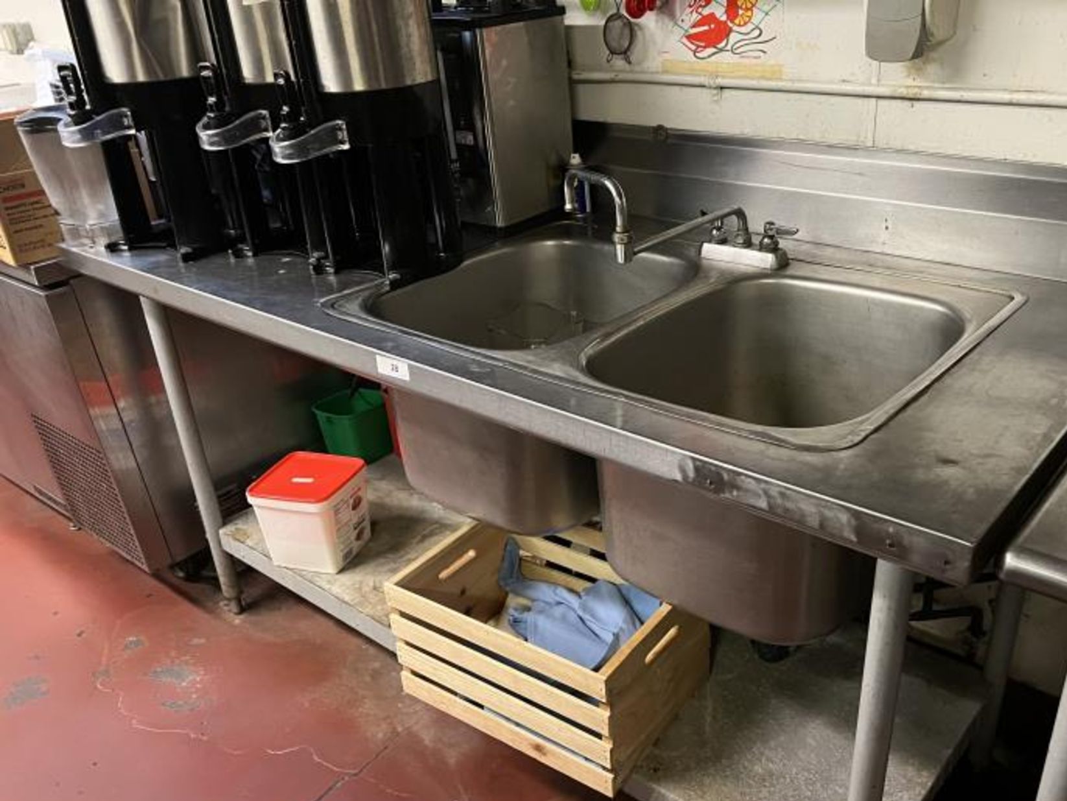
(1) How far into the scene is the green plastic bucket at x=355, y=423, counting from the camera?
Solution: The z-distance from the camera to the green plastic bucket at x=355, y=423 is 2.65 m.
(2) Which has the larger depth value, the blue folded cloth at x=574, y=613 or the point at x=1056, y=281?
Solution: Between the point at x=1056, y=281 and the blue folded cloth at x=574, y=613, the one that lies farther from the camera is the blue folded cloth at x=574, y=613.
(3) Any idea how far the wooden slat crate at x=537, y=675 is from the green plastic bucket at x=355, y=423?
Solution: The estimated distance from the green plastic bucket at x=355, y=423 to the wooden slat crate at x=537, y=675 is 0.88 m.
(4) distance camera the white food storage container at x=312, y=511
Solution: The depth of the white food storage container at x=312, y=511 is 2.33 m.
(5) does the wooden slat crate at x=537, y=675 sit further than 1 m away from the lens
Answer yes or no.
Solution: yes
